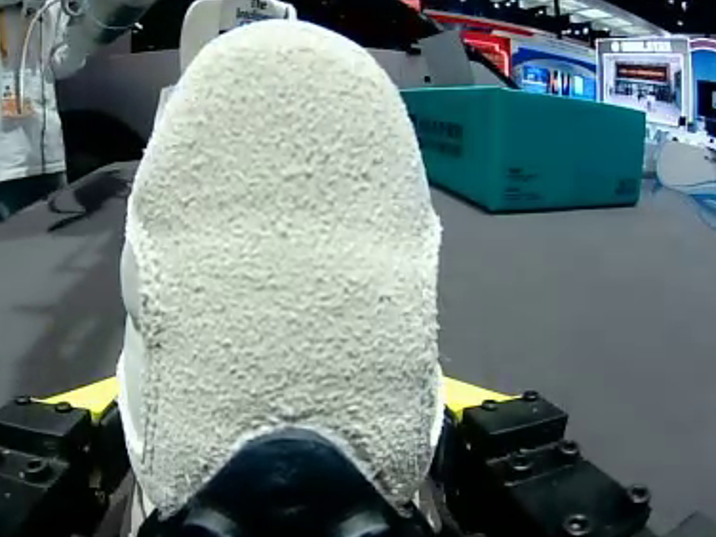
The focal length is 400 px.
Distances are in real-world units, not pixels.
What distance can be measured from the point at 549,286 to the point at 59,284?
35.9cm

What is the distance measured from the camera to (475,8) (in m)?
5.975

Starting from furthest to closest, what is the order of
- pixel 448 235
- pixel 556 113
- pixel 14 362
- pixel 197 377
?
pixel 556 113, pixel 448 235, pixel 14 362, pixel 197 377

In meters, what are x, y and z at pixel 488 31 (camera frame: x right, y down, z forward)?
(2.553, -4.104, 6.111)

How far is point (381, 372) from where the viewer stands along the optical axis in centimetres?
6.9

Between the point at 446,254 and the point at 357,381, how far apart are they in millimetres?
271

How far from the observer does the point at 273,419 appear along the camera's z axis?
63mm

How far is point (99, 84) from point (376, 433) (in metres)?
2.810

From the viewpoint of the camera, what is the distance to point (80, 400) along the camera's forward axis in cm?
7.7

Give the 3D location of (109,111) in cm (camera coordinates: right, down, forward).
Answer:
(-157.4, -101.2, 210.0)

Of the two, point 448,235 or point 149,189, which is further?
point 448,235

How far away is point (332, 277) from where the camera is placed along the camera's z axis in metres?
0.067

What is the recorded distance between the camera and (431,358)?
74 millimetres

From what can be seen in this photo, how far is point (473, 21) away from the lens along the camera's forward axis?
19.910 ft

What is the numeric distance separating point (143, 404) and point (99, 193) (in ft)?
1.964

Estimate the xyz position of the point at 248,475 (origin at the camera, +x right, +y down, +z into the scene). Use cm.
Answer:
(-1.6, 3.4, 5.8)

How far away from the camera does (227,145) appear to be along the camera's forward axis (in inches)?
2.44

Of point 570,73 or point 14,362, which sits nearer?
point 14,362

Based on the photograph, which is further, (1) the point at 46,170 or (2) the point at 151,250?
(1) the point at 46,170

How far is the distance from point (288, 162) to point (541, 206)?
1.517ft

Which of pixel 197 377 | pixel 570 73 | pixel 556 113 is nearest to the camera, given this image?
pixel 197 377

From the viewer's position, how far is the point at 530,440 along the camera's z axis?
0.075 metres
